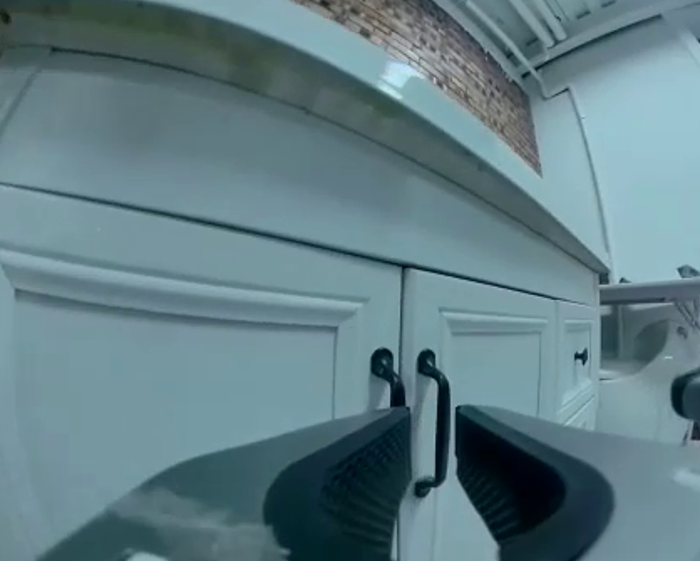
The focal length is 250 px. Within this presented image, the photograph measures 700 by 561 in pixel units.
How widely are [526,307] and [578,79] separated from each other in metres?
2.20

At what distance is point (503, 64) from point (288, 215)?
2184mm

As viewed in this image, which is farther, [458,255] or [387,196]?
[458,255]

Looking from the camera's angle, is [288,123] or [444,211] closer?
[288,123]

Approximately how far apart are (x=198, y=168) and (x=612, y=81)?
2283 mm

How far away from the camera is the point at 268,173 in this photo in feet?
0.42

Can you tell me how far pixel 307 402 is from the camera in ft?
0.47

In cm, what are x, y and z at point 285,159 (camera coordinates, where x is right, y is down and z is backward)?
(-3.6, -6.3, -13.1)

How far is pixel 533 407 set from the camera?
245 millimetres

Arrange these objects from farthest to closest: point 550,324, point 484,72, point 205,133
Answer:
point 484,72, point 550,324, point 205,133

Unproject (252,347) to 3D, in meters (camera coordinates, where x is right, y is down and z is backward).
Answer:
(-0.054, 0.036, -0.138)

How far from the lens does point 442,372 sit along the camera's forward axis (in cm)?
17.5

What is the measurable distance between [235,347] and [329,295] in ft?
0.19

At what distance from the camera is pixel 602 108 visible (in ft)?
3.00

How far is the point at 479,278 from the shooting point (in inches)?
7.86

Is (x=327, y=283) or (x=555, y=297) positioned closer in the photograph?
(x=327, y=283)

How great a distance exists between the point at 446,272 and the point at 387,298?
58 millimetres

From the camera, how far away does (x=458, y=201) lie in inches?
7.50

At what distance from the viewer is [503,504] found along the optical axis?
0.193 ft

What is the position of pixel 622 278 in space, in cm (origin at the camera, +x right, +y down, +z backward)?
(139.0, -0.4, -83.1)

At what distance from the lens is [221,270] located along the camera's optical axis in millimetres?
137

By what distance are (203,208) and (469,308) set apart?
193mm

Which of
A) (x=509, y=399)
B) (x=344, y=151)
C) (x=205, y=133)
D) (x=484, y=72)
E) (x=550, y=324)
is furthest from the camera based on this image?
(x=484, y=72)
